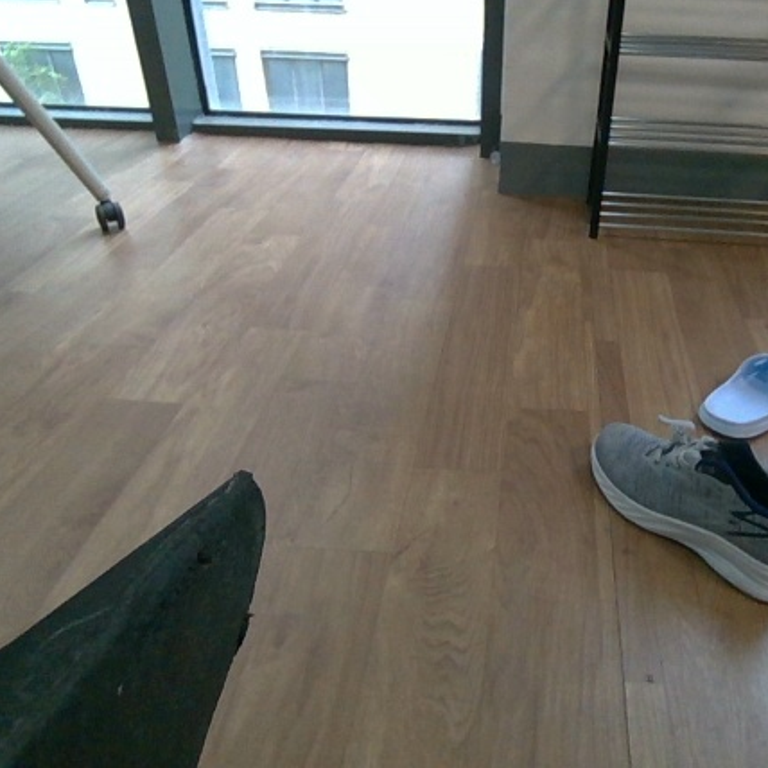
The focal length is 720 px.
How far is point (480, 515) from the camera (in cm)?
75.6
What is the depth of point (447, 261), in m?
1.280
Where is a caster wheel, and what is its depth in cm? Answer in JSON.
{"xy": [108, 210], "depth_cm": 138.2}
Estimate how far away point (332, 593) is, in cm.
67.0
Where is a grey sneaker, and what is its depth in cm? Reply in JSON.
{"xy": [702, 494], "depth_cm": 69.2}
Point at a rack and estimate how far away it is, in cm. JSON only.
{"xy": [618, 210], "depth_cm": 150.1}
